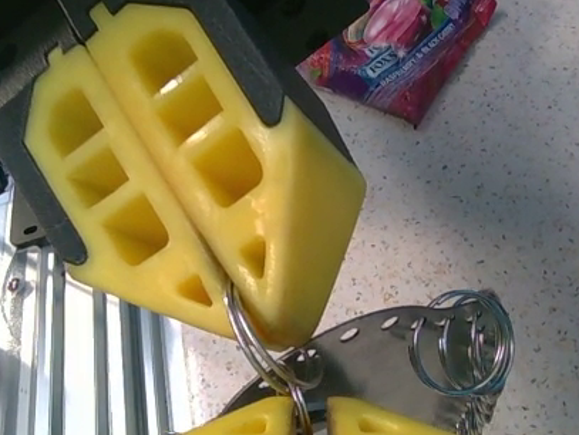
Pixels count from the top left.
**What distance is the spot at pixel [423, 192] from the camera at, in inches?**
14.2 in

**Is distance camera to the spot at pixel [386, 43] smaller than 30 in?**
yes

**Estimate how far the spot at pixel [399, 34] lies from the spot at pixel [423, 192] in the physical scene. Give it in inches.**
4.8 in

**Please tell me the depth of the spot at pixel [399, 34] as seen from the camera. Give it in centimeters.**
40.0 cm

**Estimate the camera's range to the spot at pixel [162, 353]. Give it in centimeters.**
34.1 cm

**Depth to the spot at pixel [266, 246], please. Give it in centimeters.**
9.0 cm

